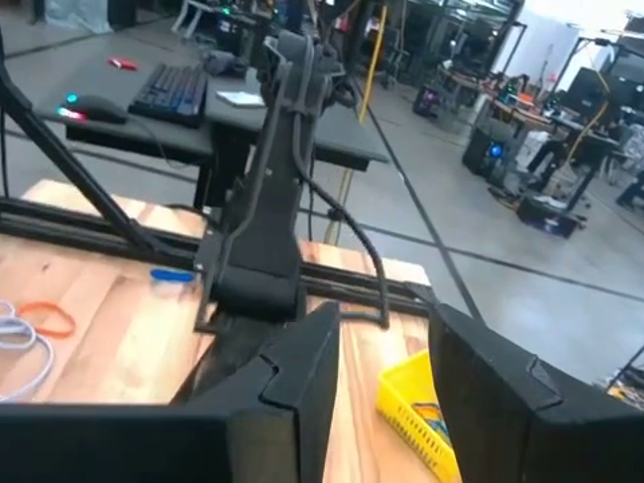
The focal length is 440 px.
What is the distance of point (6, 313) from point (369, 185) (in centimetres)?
326.2

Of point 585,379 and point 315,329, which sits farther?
point 585,379

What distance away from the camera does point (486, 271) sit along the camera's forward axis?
9.684 ft

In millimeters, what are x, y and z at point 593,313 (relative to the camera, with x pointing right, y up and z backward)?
(1891, -499, -2887)

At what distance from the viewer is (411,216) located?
132.67 inches

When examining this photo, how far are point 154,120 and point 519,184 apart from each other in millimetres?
4334

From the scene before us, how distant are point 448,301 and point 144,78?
75.88 inches

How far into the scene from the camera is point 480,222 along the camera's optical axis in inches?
147.40

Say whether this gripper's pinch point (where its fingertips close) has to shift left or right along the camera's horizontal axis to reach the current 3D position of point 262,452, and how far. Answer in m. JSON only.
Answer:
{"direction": "left", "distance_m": 0.024}

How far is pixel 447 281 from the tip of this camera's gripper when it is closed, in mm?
2699

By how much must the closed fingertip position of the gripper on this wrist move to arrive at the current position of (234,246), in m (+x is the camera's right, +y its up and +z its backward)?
(-0.086, 0.015, -0.240)

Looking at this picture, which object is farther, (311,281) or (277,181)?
(311,281)

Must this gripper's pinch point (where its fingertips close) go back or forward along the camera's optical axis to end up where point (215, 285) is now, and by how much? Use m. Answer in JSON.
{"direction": "forward", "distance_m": 0.230}

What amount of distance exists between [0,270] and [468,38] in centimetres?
586.0

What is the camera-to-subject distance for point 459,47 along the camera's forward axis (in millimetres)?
5361

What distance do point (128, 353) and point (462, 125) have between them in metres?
6.022

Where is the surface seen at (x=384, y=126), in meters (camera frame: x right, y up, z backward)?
(0.807, 1.468, -5.540)

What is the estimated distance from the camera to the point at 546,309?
274.4cm

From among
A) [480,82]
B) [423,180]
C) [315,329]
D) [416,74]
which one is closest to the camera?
[315,329]

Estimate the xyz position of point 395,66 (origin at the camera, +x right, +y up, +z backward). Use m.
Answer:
(1.006, 2.389, -5.883)

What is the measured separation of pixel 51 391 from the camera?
47.5 cm

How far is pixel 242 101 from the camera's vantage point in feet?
3.506

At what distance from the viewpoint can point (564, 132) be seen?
155.79 inches

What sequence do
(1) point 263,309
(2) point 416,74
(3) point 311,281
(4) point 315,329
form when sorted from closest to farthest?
(4) point 315,329 < (1) point 263,309 < (3) point 311,281 < (2) point 416,74

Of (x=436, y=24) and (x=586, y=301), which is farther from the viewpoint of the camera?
(x=436, y=24)

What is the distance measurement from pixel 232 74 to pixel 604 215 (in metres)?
5.249

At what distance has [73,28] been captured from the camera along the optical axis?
4.919 metres
